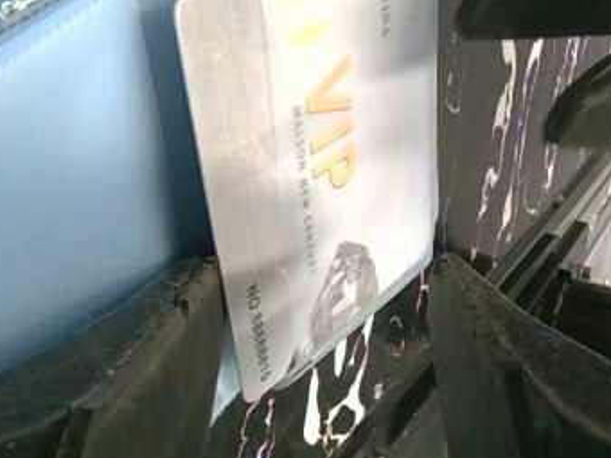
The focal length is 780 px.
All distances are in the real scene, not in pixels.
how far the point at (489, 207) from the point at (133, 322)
I'd say 25 cm.

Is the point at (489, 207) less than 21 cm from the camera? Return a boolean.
false

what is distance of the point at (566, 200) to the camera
About 49 cm from the camera.

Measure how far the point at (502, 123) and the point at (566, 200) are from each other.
Looks like 19 cm.

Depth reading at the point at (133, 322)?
It's 11 cm away.

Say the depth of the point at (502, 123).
The depth is 32 cm.

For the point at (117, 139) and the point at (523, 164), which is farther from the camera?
I'd go with the point at (523, 164).

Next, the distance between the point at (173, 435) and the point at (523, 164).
Close to 29 cm.

